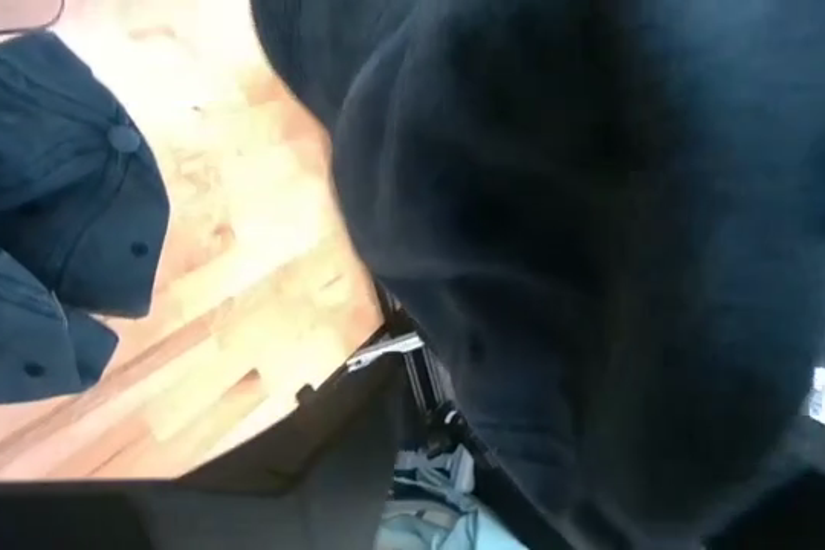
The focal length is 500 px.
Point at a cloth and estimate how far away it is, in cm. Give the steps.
Pixel: (72, 188)
Edges: (74, 54), (74, 391)
Size in pixels = 391 − 54 = 337 px
Actual size ≈ 18.7 cm
Distance = focal length × actual size / size in pixels = 500 × 18.7 / 337 = 27.7 cm
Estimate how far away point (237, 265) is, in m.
0.57
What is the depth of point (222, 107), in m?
0.54
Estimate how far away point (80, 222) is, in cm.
29.2
